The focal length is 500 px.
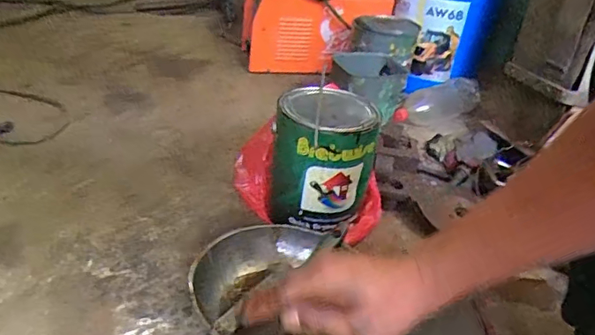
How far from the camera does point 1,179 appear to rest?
0.908m

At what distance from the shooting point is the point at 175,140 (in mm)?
1149

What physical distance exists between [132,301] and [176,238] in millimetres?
148

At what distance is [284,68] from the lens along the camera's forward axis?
1.521 metres

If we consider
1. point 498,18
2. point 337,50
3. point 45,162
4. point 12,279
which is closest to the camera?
point 12,279

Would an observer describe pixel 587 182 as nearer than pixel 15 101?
Yes

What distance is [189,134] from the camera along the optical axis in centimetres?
118.2

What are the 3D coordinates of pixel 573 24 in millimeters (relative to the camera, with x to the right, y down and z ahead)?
(542, -282, 975)

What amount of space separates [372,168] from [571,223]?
0.533m

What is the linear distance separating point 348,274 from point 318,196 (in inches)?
15.65

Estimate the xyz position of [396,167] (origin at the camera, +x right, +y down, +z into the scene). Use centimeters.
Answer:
(18.7, 0.1, 93.5)

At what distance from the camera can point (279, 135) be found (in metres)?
0.785

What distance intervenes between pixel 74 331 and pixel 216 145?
0.548 m

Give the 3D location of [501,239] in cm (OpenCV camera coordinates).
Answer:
(15.5, 5.5, 37.8)

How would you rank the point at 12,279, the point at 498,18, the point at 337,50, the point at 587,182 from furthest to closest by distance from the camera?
1. the point at 337,50
2. the point at 498,18
3. the point at 12,279
4. the point at 587,182

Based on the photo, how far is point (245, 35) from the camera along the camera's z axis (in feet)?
5.151

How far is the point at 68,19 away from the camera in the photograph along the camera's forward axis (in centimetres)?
206.1

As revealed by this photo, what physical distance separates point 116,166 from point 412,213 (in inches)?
23.15

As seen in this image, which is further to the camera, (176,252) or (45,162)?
(45,162)

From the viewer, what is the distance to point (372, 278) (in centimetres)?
37.7

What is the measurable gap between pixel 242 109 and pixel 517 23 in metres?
0.779

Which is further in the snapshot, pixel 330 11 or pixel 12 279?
pixel 330 11

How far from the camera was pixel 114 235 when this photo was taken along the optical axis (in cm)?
80.7
